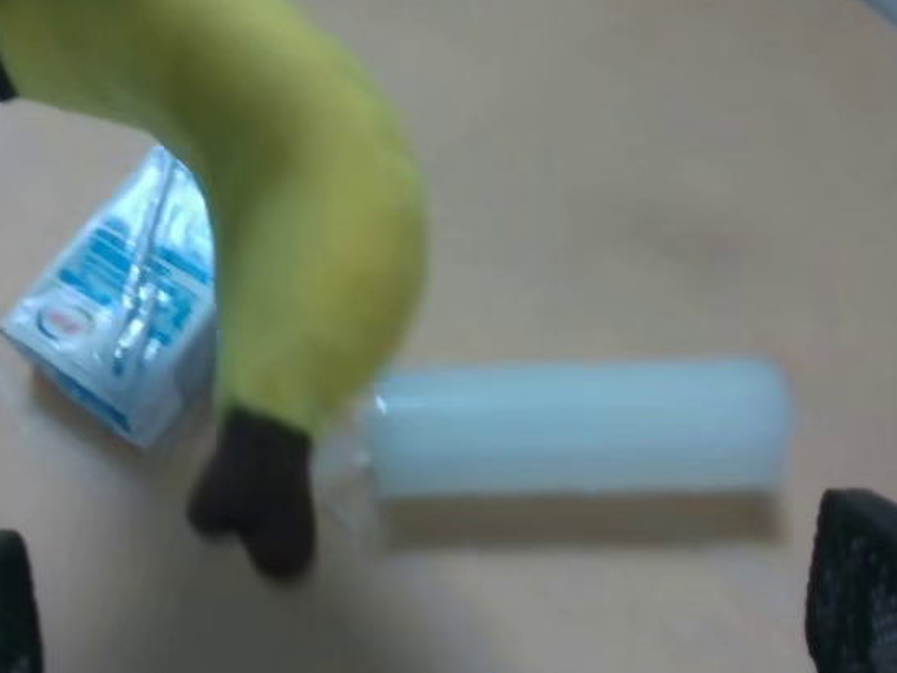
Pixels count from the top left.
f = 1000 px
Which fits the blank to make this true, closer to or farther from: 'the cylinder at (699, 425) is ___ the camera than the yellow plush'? farther from
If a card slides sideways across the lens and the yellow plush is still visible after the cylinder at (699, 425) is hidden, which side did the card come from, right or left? right
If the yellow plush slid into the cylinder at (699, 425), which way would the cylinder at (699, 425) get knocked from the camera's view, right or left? right
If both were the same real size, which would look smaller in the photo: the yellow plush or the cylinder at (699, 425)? the cylinder
